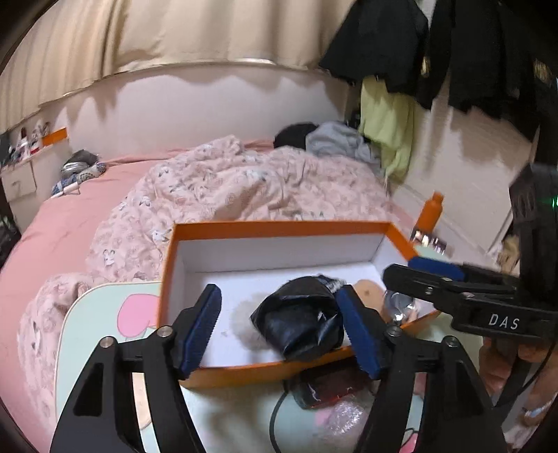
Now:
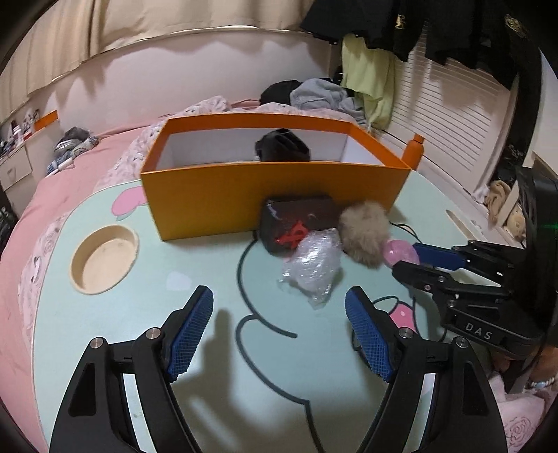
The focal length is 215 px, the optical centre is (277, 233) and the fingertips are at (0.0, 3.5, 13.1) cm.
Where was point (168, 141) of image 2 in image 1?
[180, 251]
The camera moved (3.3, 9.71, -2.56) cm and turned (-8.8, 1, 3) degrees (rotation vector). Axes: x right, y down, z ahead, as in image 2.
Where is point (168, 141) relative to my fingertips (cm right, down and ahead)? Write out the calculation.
Same point in image 1: (180, 251)
Lens distortion: too large to triangulate
Estimated depth ~ 20.5 cm
Right of the camera ~ -12.4 cm
Down from the camera ~ -10.4 cm
Offset = (right, down, depth) - fingertips = (-12.4, -10.4, 20.5) - (0.0, 3.5, 13.1) = (-12.4, -13.9, 7.4) cm
Would the fingertips close on that exact spot? no
